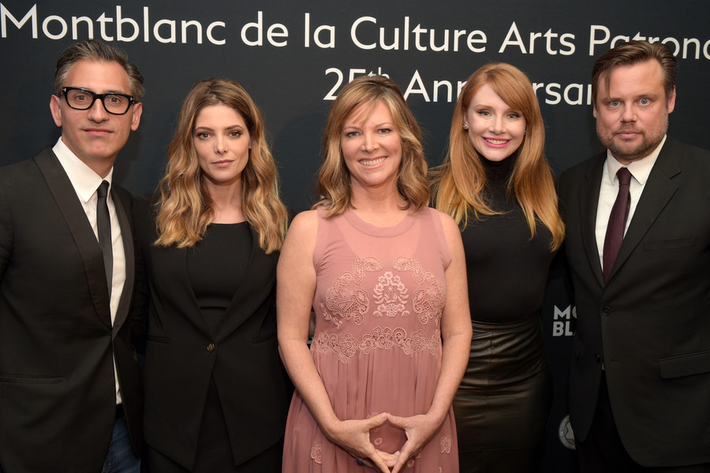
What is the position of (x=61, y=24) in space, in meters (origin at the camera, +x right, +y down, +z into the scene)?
(-1.35, -0.97, 2.78)

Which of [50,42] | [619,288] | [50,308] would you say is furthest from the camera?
[50,42]

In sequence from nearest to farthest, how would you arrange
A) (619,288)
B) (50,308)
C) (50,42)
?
(50,308) < (619,288) < (50,42)

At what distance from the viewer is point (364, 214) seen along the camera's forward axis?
221 cm

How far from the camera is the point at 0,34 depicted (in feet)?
9.05

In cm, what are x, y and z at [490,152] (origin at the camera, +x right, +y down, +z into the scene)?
(55, -34, 243)

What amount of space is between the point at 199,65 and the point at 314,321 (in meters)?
1.38

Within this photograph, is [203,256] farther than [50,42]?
No

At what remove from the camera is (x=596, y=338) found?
2419 mm

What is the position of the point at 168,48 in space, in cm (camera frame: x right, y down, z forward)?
(-88, -89, 286)

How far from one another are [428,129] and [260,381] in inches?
60.5

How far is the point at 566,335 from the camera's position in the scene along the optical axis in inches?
128

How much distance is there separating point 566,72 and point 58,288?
2568 mm

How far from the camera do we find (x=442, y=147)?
10.2 feet

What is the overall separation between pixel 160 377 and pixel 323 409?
675 mm

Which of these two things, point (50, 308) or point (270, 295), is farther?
point (270, 295)

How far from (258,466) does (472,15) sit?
2.33 metres

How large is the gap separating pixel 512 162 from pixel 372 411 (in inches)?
46.7

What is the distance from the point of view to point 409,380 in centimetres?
211

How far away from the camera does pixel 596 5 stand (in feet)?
10.1

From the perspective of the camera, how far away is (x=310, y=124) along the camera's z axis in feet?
9.85

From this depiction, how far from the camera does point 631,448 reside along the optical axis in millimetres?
2366
